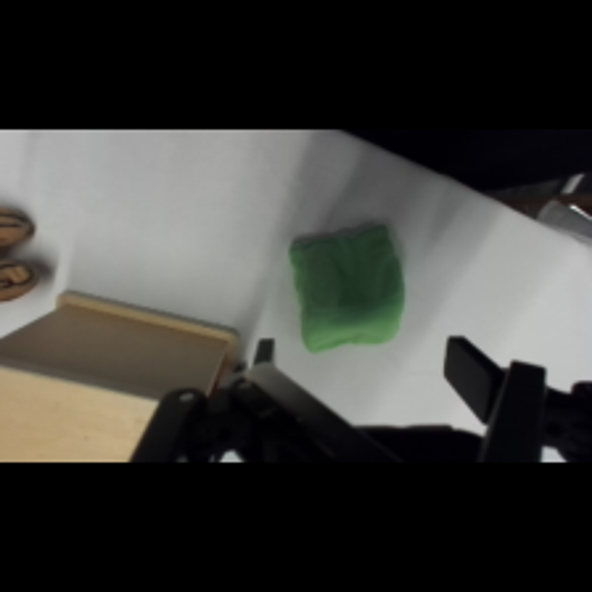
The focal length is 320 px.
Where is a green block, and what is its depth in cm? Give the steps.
Position in the image: (350, 289)
Endpoints: (299, 297), (404, 281)
Span in the image = √((404 - 299)² + (297 - 281)²) = 106 px
True span ≈ 7.6 cm
Depth = focal length · true span / span in the image = 320 · 7.6 / 106 = 22.9 cm
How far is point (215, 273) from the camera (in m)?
0.262
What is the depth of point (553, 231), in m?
0.260
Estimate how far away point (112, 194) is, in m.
0.243
